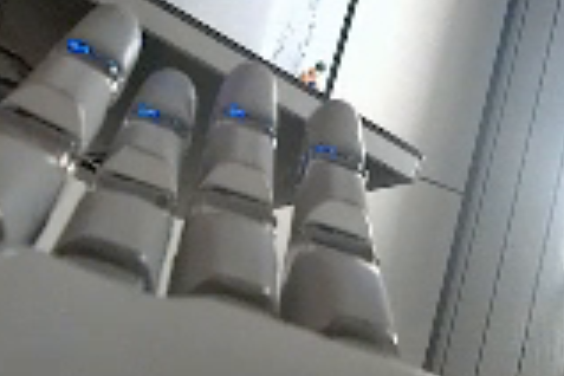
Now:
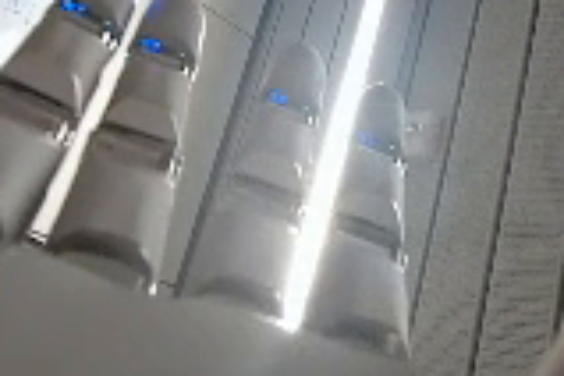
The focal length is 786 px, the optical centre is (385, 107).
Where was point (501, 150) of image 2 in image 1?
out of view
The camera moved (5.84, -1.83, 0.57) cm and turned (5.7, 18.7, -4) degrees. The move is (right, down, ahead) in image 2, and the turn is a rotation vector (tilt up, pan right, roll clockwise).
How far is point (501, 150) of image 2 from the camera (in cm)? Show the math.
In image 1: out of view, so can't triangulate
Depth by eye ≈ 186.8 cm
